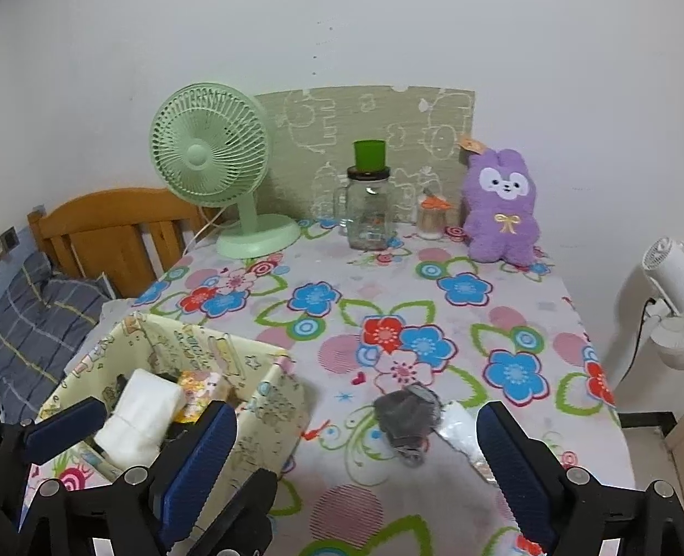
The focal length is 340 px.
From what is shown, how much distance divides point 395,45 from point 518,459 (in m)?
0.655

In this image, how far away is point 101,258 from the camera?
0.921m

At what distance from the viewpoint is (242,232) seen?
0.657 meters

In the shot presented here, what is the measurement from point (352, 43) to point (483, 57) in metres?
0.242

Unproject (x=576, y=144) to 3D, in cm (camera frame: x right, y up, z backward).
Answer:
(45.5, 27.9, -51.4)

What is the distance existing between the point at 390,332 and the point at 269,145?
0.329 metres

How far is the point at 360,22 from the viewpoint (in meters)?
0.502

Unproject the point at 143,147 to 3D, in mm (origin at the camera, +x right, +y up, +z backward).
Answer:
(-512, 350, -721)

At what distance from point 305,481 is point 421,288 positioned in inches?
12.60

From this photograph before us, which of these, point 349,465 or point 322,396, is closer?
point 349,465

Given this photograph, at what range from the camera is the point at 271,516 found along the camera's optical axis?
219mm

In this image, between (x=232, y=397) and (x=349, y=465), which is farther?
(x=232, y=397)

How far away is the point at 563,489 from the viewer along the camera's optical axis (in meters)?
0.057

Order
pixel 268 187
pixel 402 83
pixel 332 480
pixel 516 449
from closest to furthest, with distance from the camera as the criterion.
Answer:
pixel 516 449
pixel 332 480
pixel 402 83
pixel 268 187

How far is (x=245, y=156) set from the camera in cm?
47.5

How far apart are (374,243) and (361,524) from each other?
448mm

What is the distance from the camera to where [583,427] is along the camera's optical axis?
0.254 meters

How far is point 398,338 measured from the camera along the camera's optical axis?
1.303ft

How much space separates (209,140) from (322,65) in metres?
0.281

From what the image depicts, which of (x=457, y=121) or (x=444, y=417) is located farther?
(x=457, y=121)

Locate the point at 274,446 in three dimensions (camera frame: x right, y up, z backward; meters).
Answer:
(-0.053, -0.128, -0.234)

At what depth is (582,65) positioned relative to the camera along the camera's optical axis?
0.425 m

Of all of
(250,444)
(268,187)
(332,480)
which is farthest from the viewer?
(268,187)
